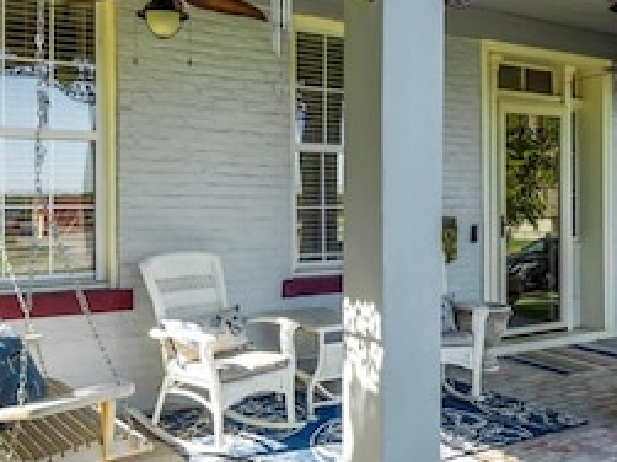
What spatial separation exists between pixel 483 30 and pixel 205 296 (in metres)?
3.44

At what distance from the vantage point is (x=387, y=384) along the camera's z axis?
3402 millimetres

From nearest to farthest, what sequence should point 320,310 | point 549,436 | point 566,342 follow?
point 549,436 < point 320,310 < point 566,342

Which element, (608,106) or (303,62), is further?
(608,106)

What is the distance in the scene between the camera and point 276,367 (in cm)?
482

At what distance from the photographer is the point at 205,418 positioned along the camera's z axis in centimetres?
522

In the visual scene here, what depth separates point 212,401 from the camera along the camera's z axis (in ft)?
14.9

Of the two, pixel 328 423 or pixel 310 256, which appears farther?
pixel 310 256

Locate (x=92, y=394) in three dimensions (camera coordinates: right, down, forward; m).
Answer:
(-0.95, 0.73, 3.68)

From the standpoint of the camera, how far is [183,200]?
5.57 metres

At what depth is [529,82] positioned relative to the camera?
742 cm

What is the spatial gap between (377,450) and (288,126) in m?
3.13

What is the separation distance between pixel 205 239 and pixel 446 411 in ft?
6.73

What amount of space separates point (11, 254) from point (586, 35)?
18.4 ft

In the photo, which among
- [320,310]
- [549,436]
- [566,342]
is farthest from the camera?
[566,342]

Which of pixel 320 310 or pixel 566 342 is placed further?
pixel 566 342

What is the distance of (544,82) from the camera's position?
7.54m

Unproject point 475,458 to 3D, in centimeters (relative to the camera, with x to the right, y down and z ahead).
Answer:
(94, 125, 432)

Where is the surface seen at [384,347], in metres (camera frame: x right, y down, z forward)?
(0.34, 0.50, 3.40)

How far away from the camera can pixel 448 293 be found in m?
6.81

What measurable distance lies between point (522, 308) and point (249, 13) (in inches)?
172

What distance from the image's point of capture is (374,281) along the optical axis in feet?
11.2

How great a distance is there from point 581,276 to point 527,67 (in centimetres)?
218
